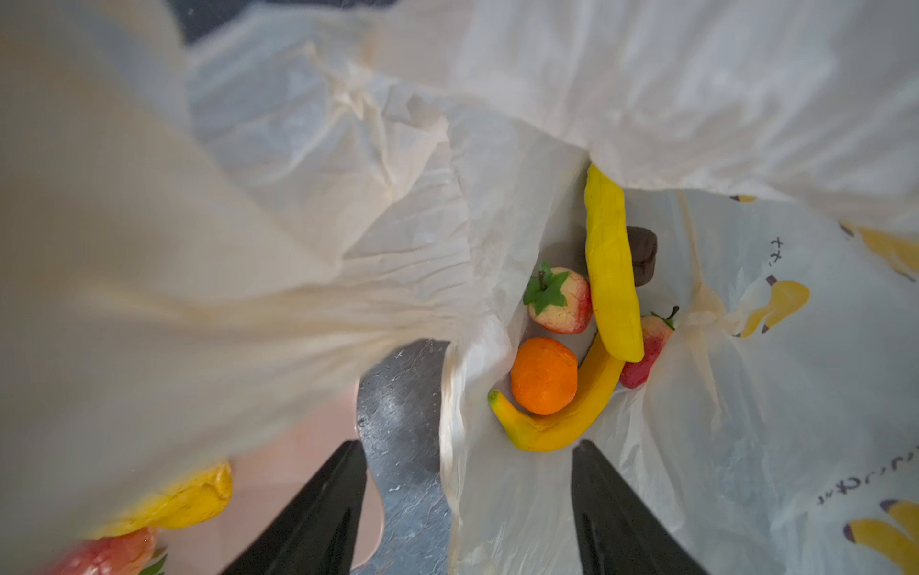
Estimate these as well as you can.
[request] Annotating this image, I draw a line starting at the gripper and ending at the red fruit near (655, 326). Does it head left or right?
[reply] right
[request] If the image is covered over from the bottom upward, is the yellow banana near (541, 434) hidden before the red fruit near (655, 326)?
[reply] yes
